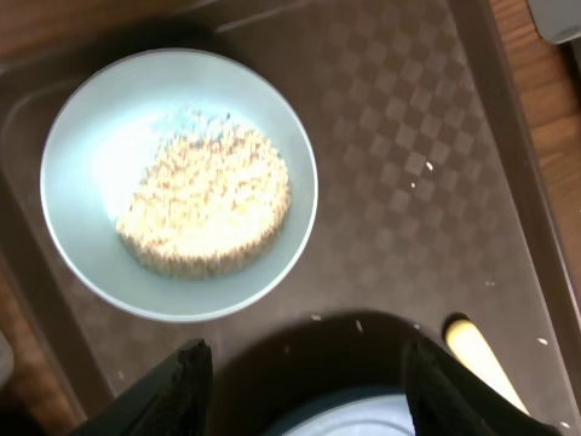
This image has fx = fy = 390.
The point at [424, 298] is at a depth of 0.247 metres.
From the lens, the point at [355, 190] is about 0.236 metres away.
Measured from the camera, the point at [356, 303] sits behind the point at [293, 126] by 0.058 metres.
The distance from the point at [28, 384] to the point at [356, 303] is 0.189 metres.
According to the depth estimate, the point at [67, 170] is 0.181 metres from the camera.
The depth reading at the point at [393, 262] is 0.243 metres.
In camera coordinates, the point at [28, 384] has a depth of 0.218 metres.
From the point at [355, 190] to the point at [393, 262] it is 0.051 metres.
